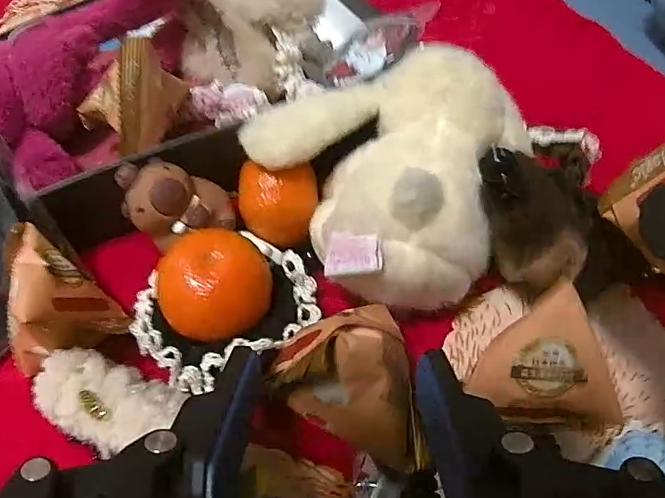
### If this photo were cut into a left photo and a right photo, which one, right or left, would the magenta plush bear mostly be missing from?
right

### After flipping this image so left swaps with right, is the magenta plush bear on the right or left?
right

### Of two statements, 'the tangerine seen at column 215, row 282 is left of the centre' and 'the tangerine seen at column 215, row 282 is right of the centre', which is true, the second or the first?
the first

